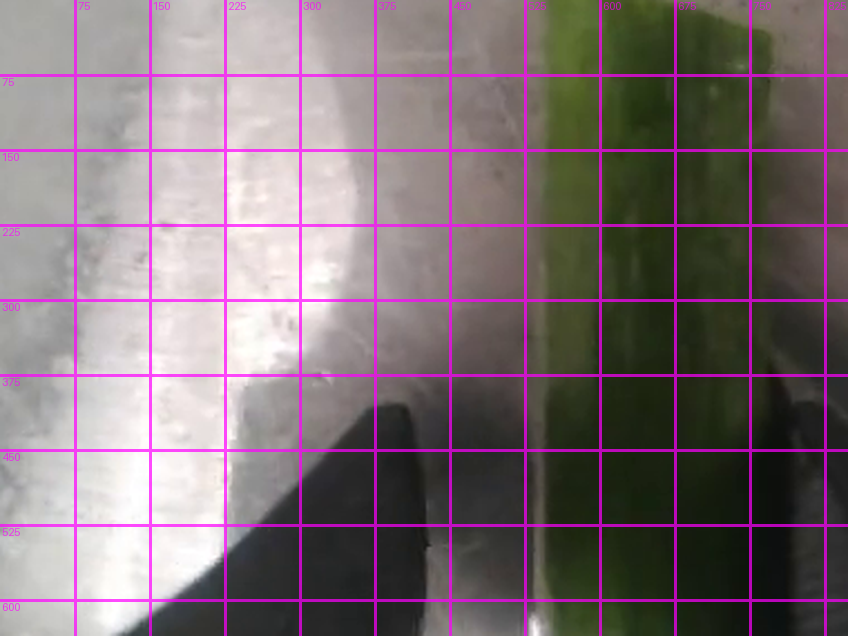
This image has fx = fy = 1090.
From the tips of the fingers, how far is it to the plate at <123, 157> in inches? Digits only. 2.6
